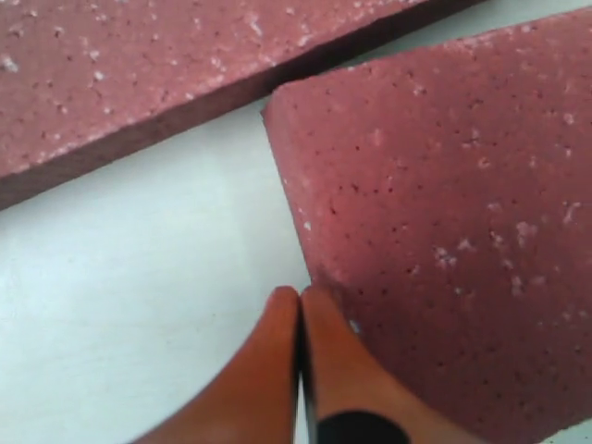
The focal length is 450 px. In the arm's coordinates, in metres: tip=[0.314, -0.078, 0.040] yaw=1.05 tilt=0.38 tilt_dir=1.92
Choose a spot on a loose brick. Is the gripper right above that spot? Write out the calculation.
Loose brick: pixel (444, 232)
Where the gripper would land: (263, 276)
Gap right in the image: about 0.036 m
Gap up in the image: about 0.023 m
Image right, in the arm's axes = (cos(yaw), sin(yaw)) = (cos(1.05), sin(1.05)) = (0.498, 0.867)
Image up, in the arm's axes = (-sin(yaw), cos(yaw)) = (-0.867, 0.498)
Move = gap right * image right + gap up * image up = 0.036 * (0.498, 0.867) + 0.023 * (-0.867, 0.498) = (-0.002, 0.043) m
Target = tip + move = (0.314, -0.078) + (-0.002, 0.043) = (0.312, -0.035) m
Length of the move = sqrt((-0.002)^2 + 0.043^2) = 0.043 m
Lined up (within 0.02 m)? 0.043 >= 0.02, so no
